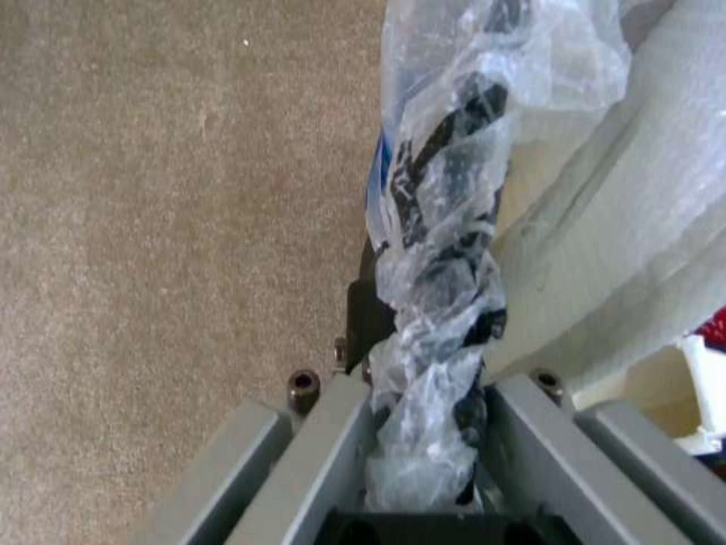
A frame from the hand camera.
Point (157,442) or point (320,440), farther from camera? That would be point (157,442).
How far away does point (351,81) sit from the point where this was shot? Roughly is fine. The camera is 13in from point (351,81).
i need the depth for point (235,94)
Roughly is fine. That's 13in.
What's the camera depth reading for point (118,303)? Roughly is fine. It's 12in away.
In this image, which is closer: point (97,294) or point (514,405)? That would be point (514,405).
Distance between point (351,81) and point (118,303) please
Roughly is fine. 10in
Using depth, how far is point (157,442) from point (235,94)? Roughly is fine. Looks like 9in.
